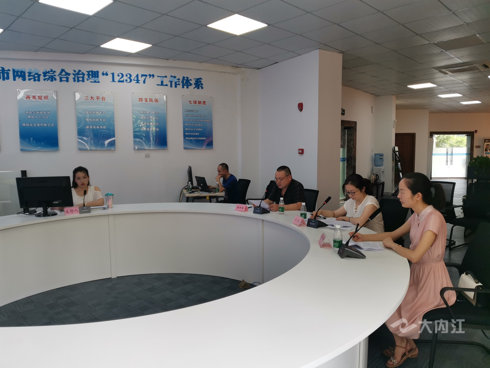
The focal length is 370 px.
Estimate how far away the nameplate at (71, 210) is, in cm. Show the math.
Opposite edges: (64, 211), (79, 209)
Real size across the line of sight ≈ 17.1 cm
Size in pixels = √((79 - 64)² + (211 - 209)²) = 15 px
Depth = focal length × real size / size in pixels = 370 × 17.1 / 15 = 421.8 cm
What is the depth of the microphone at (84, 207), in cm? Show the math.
Opposite edges: (84, 190), (86, 213)
Real size across the line of sight ≈ 26.2 cm
Size in pixels = √((86 - 84)² + (213 - 190)²) = 23 px
Depth = focal length × real size / size in pixels = 370 × 26.2 / 23 = 421.5 cm
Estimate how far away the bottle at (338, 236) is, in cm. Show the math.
Opposite edges: (338, 224), (337, 251)
Real size across the line of sight ≈ 18.0 cm
Size in pixels = √((338 - 337)² + (251 - 224)²) = 27 px
Depth = focal length × real size / size in pixels = 370 × 18.0 / 27 = 246.7 cm
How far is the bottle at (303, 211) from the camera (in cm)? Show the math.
Opposite edges: (303, 202), (303, 218)
Real size across the line of sight ≈ 15.7 cm
Size in pixels = 218 - 202 = 16 px
Depth = focal length × real size / size in pixels = 370 × 15.7 / 16 = 363.1 cm
